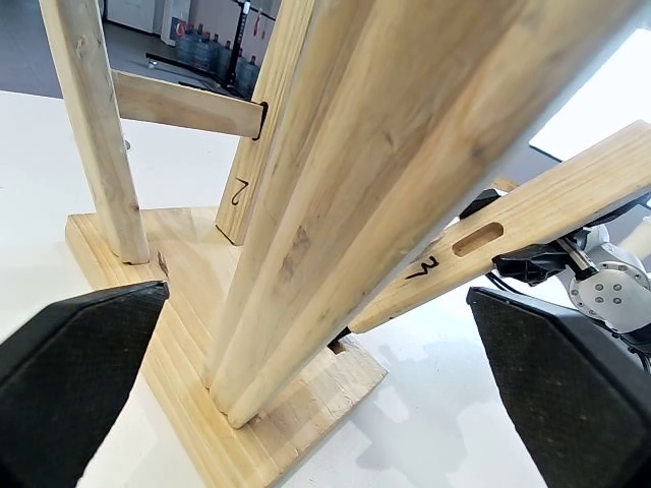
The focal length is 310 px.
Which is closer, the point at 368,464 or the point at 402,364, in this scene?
the point at 368,464

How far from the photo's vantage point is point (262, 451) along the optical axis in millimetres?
163

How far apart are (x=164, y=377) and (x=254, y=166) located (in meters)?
0.180

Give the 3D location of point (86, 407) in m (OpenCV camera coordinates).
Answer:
(-0.053, 0.032, 0.069)

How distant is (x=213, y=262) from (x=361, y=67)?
0.740ft

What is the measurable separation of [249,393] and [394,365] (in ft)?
0.523

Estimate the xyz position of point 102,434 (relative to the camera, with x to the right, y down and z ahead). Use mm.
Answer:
(-54, 41, 75)

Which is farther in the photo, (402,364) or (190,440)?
(402,364)

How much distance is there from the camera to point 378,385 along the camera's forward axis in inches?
9.75

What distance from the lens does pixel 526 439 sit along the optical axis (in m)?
0.074

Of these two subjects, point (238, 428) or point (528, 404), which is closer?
point (528, 404)

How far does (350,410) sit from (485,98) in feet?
0.641

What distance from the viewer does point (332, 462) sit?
18.9cm

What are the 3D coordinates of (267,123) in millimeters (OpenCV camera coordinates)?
(-47, -116, 251)

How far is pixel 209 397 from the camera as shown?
0.177m

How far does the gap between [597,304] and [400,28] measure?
0.965 ft

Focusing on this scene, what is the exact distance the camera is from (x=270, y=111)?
0.247m

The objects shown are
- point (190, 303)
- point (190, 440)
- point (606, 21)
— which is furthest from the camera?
point (190, 303)

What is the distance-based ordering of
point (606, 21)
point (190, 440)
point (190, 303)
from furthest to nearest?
1. point (190, 303)
2. point (190, 440)
3. point (606, 21)

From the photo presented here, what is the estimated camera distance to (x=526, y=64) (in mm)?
68

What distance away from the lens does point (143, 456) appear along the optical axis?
156mm

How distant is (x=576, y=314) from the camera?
0.068m
